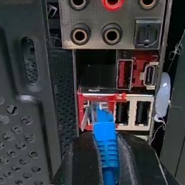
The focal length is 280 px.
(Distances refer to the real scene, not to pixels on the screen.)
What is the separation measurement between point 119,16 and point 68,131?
0.187 feet

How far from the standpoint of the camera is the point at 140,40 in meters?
0.105

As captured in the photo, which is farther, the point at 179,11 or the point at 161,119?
the point at 161,119

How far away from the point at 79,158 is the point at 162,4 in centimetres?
6.1

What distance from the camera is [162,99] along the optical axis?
12.2 cm

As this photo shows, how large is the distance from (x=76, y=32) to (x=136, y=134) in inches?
2.19

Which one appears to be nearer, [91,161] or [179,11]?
[91,161]

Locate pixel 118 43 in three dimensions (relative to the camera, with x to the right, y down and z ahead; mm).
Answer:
(9, -18, 108)

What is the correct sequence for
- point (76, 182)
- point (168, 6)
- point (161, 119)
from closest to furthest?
1. point (76, 182)
2. point (168, 6)
3. point (161, 119)

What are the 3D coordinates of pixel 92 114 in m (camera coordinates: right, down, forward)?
(0.000, 0.009, 0.122)

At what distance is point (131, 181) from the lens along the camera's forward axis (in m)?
0.069

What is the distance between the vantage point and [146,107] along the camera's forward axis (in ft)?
0.411

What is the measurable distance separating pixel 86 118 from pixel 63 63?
28mm

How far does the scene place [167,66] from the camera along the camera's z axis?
115 mm

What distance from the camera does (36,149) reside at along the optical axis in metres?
0.134

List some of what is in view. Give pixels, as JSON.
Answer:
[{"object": "blue ethernet cable", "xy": [105, 159]}]

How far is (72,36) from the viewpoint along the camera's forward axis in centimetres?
10.5

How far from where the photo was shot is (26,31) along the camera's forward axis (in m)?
0.103
